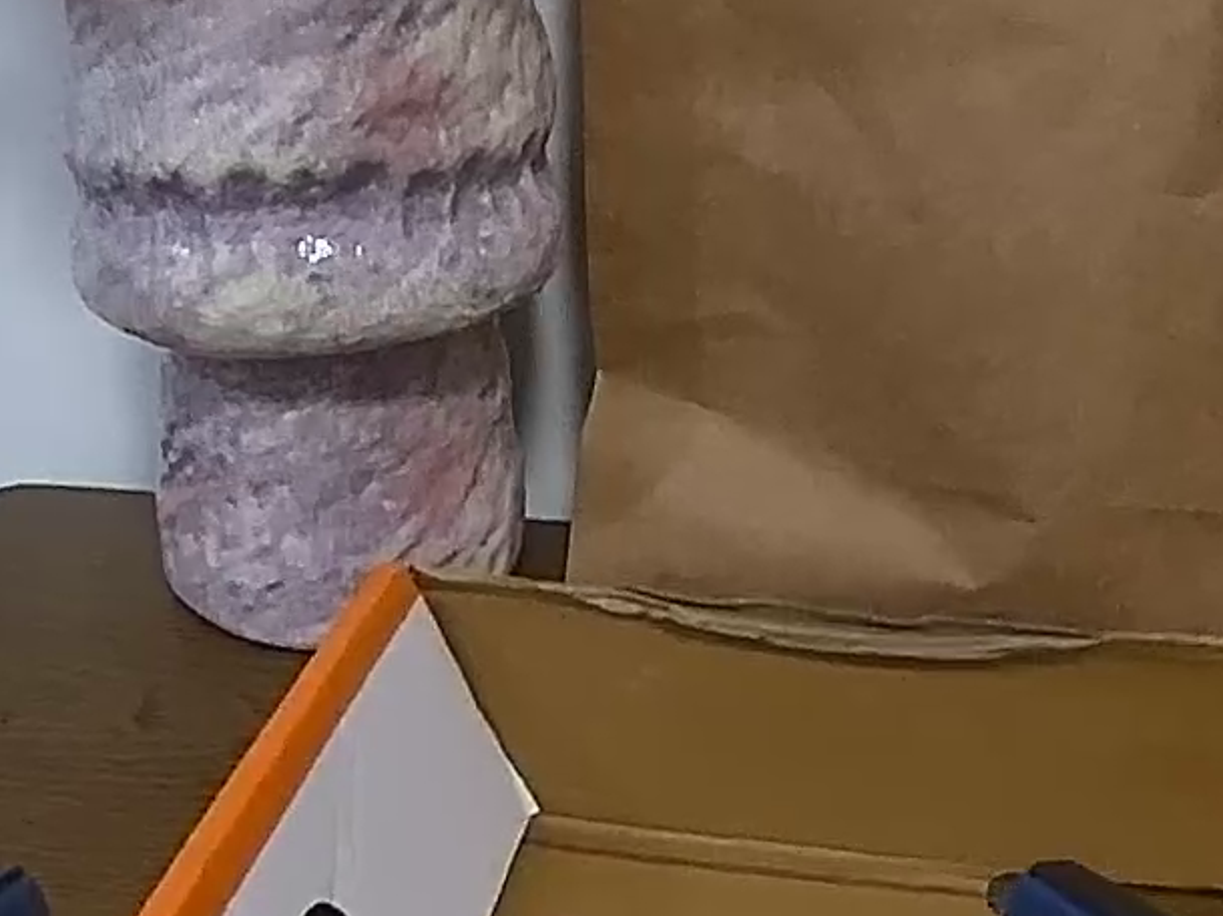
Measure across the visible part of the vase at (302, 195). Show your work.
Real size ≈ 12.7 cm
Opposite edges: (77, 211), (558, 178)
Apparent size = √((558 − 77)² + (211 − 178)²) = 482 px
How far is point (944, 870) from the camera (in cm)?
32.0
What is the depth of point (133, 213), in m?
0.363
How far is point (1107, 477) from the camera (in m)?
0.379
